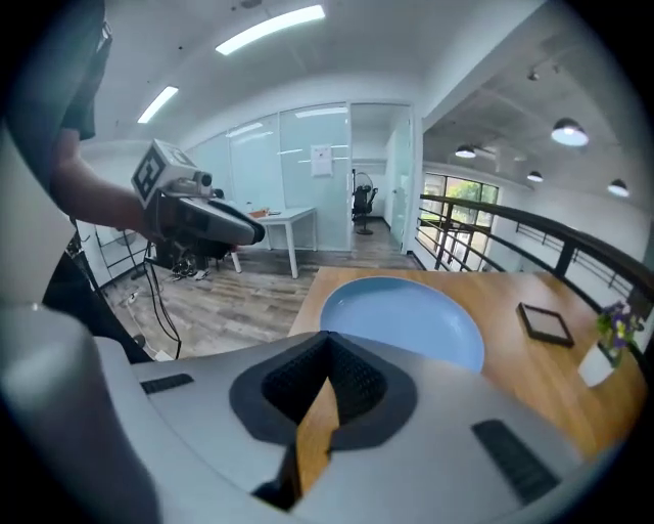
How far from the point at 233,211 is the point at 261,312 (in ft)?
4.576

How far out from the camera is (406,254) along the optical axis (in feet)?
7.940

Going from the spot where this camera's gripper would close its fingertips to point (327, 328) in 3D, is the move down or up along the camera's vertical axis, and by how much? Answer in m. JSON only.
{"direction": "down", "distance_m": 0.053}

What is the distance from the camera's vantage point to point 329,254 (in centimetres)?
254.0

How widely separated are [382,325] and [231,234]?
263mm

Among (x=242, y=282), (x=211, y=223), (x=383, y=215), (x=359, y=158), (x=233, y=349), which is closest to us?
(x=211, y=223)

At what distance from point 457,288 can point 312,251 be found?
246.4 cm

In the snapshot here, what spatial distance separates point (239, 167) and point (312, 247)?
77.75 inches

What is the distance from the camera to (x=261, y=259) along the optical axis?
247.5 cm

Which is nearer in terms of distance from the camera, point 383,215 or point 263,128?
point 263,128

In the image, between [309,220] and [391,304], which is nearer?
[391,304]

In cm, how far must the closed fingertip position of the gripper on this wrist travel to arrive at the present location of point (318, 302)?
22.6

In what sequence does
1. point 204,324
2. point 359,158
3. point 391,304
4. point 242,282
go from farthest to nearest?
point 359,158 > point 242,282 > point 204,324 > point 391,304

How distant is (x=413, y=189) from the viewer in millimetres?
2034

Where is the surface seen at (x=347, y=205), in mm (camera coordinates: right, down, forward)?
(283, -846, 2320)

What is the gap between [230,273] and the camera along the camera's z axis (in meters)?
2.060

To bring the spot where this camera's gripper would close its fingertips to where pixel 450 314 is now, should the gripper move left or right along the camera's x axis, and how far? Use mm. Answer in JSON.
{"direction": "right", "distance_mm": 220}

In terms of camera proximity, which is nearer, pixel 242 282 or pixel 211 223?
pixel 211 223

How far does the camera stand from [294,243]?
8.975 ft

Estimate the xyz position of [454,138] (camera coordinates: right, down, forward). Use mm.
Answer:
(3603, -3506, 3051)

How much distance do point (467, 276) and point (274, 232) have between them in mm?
2839

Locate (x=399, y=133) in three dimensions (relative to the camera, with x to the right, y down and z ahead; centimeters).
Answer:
(129.0, -234.8, 227.1)

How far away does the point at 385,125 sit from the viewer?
2.983 metres

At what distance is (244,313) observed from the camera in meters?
1.339

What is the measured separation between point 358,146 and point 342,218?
2.856 m

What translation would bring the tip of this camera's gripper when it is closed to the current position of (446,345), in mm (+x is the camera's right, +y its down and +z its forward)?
(187, 80, 82)

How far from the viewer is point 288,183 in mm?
2311
